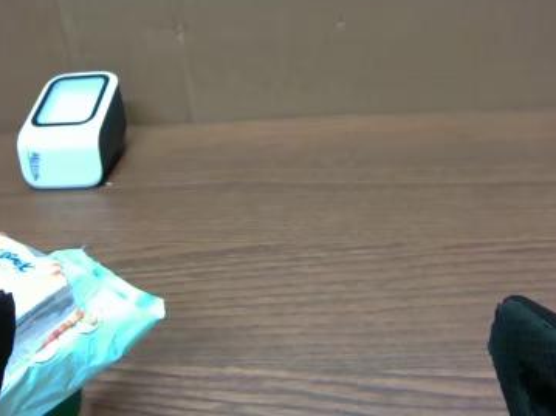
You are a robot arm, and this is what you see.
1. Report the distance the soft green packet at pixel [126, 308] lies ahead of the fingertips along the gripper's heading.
8.6 cm
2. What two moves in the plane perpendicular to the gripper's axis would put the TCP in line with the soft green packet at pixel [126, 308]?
5.3 cm to the left; 7.9 cm down
